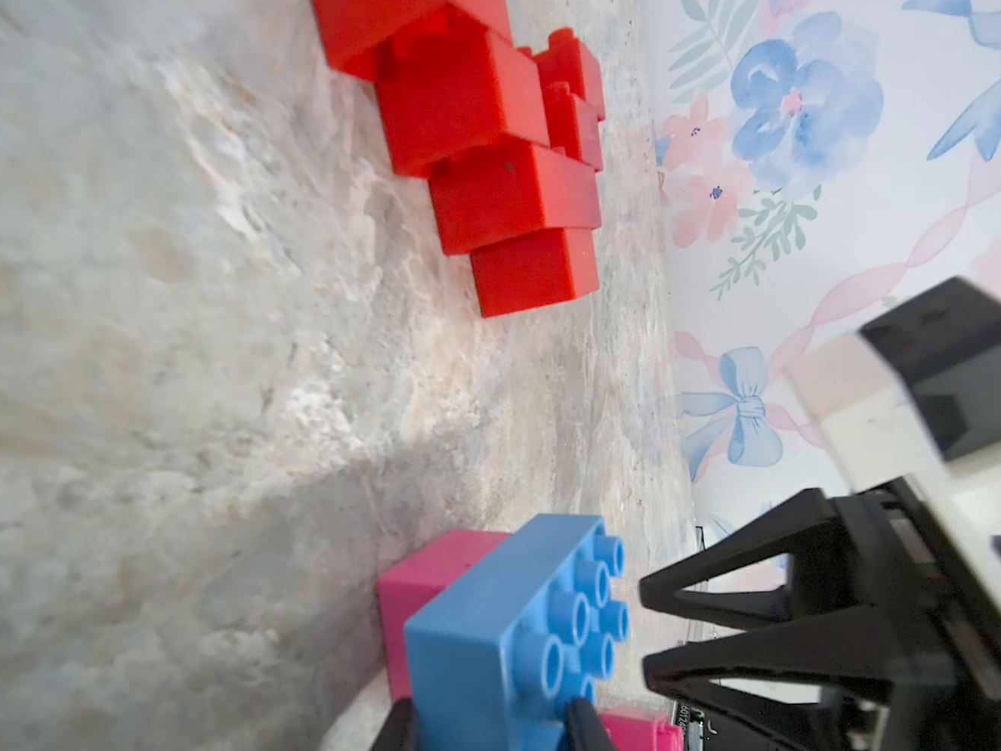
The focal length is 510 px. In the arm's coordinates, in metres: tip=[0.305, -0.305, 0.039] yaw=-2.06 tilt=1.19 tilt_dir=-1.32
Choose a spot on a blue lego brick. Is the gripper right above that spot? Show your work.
Blue lego brick: at (485, 667)
Going straight down, the gripper lands at: (380, 696)
Gap right in the image ≈ -0.016 m (as if seen from straight overhead; perspective puts the point's pixel right of the landing spot)
Gap up in the image ≈ 0.012 m
Image right, in the arm's axes = (cos(yaw), sin(yaw)) = (cos(-2.06), sin(-2.06)) = (-0.470, -0.883)
Image up, in the arm's axes = (-sin(yaw), cos(yaw)) = (0.883, -0.470)
Move = gap right · image right + gap up · image up = -0.016 · (-0.470, -0.883) + 0.012 · (0.883, -0.470) = (0.018, 0.008) m
Target = tip + move = (0.305, -0.305) + (0.018, 0.008) = (0.323, -0.297) m
Distance to move = √(0.018² + 0.008²) = 0.01970 m
Lined up (within 0.02 m)? 0.01970 < 0.02, so yes
